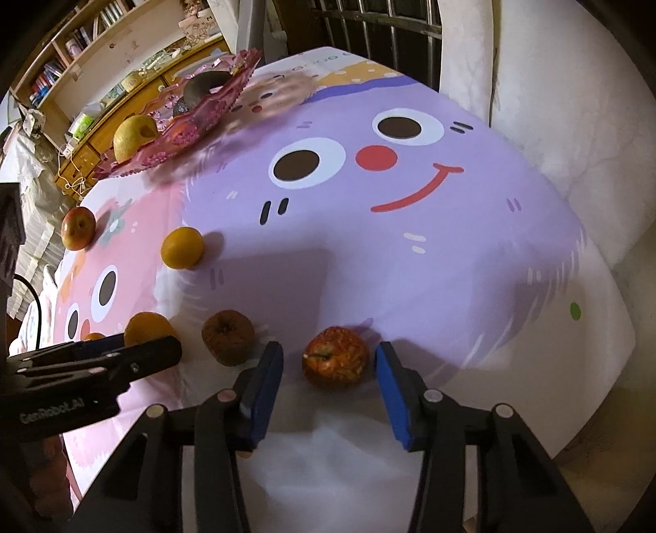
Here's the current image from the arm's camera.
Q1. Please check if the red apple at (335, 356)'s width goes beyond 1.9 in.
A1. No.

Q2. The brown shrivelled fruit at (226, 338) is how far from the red apple at (335, 356) (inches)?
A2. Around 2.4 in.

Q3. Guess how far the brown shrivelled fruit at (226, 338) is from the lens. Report lengths in inches.
A3. Around 4.9 in.

